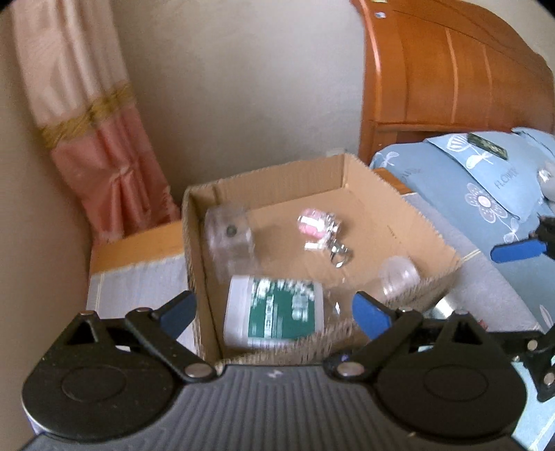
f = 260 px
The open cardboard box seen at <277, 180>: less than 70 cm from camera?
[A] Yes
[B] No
A
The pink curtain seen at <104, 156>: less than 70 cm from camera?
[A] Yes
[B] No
A
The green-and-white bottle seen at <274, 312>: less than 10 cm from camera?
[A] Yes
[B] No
B
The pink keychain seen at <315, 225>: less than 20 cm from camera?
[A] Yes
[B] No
B
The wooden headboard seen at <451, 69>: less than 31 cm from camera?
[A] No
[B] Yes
A
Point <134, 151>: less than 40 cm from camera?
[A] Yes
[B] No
B
